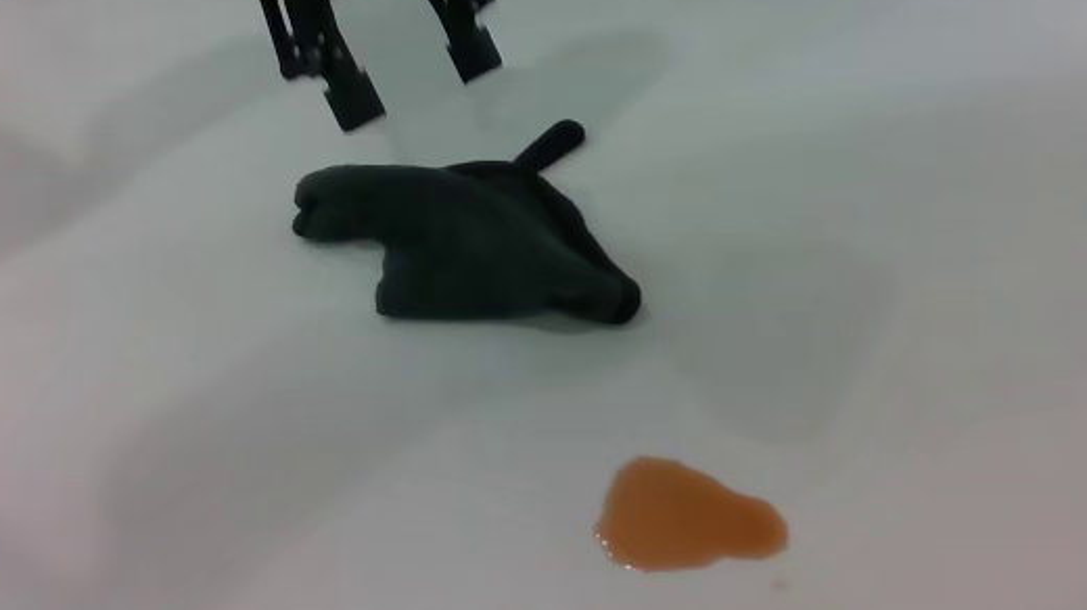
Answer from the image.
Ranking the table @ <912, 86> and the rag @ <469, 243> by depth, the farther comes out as the table.
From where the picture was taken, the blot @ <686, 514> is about 37.8 centimeters away.
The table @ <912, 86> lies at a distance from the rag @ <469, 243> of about 23.7 centimeters.
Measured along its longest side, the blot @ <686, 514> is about 5.3 centimeters.
